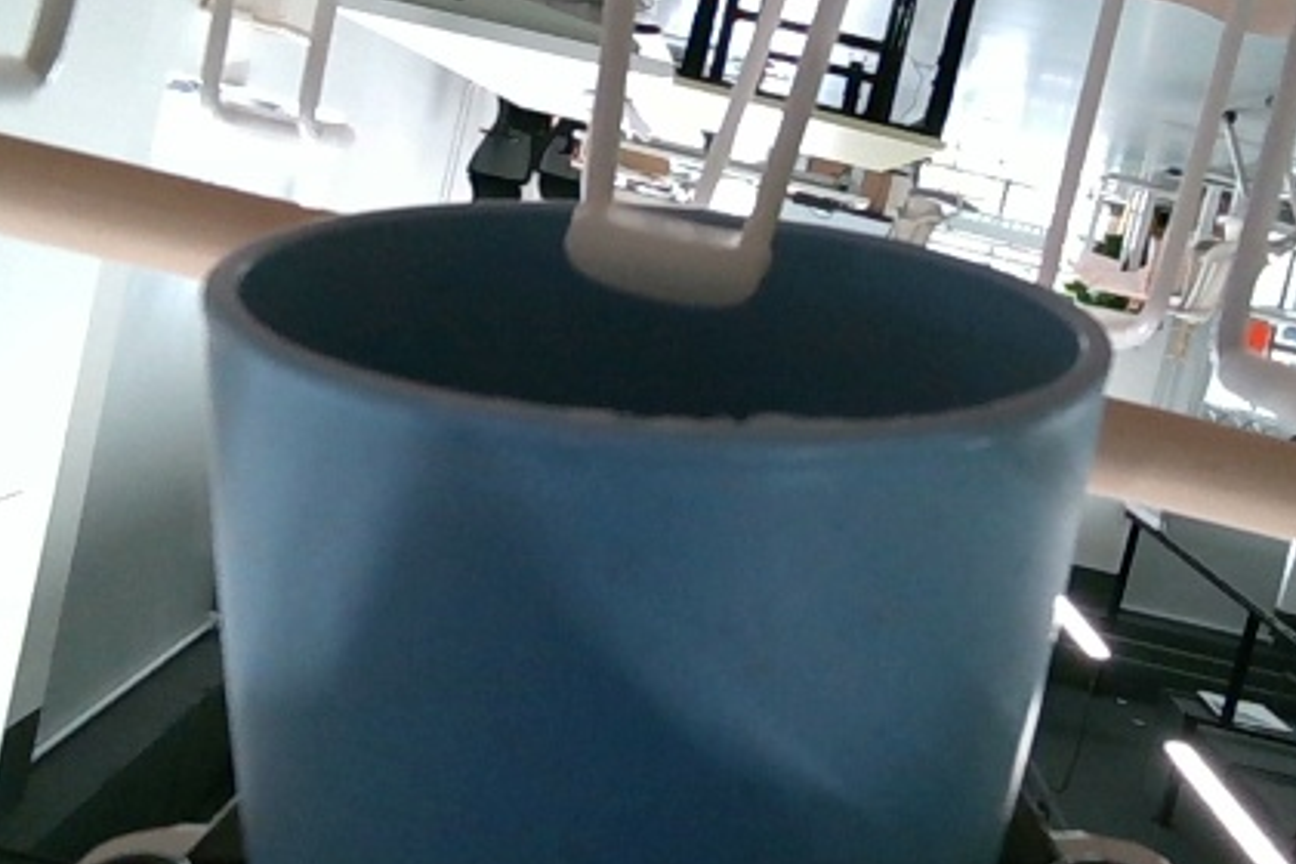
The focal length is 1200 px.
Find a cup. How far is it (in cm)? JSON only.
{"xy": [658, 671], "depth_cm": 7.3}
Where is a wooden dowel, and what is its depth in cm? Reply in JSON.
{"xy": [10, 189], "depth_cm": 15.6}
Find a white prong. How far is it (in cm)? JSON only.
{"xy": [658, 245], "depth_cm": 11.7}
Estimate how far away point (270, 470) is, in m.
0.08
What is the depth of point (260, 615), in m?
0.08
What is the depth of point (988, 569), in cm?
8.0
